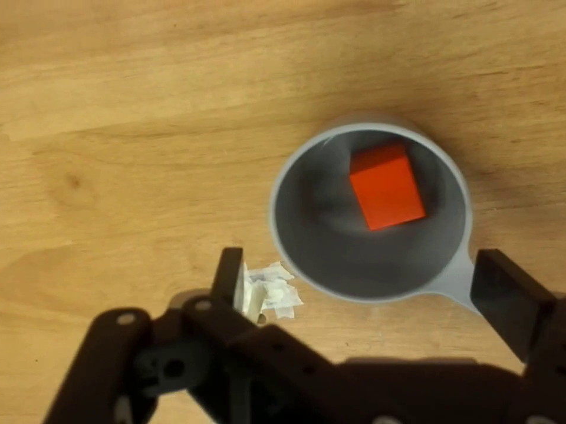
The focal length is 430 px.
Pixel <515, 285> is how far from the camera? 13.4 cm.
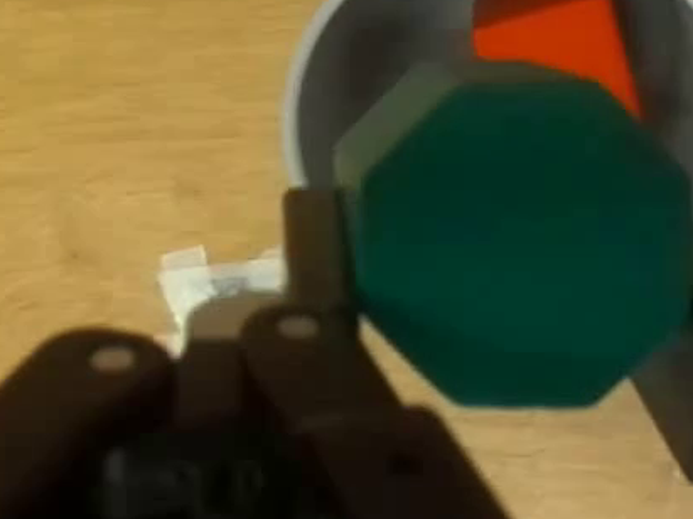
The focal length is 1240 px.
Pixel <321, 359> is how far from the camera? 12.2 cm.
